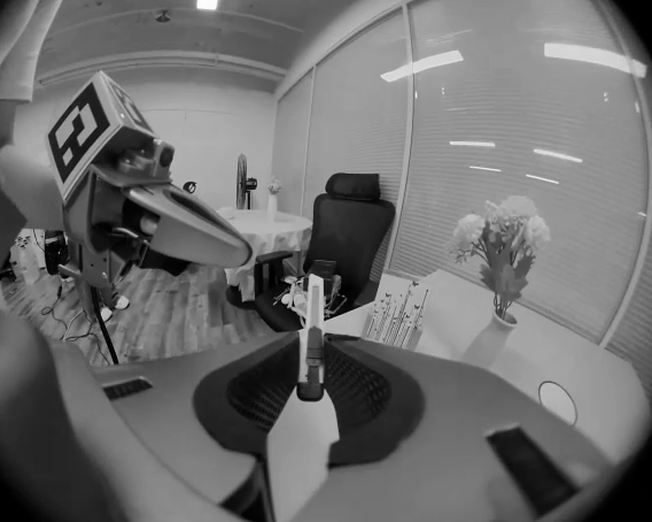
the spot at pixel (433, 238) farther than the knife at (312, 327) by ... 65 cm
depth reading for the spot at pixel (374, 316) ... 32 cm
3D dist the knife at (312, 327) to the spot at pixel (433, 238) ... 85 cm
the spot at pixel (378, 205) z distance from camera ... 92 cm
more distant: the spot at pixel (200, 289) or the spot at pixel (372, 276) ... The spot at pixel (200, 289)
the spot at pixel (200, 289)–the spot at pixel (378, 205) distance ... 181 cm
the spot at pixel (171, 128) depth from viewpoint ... 146 cm
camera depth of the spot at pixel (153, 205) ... 8 cm
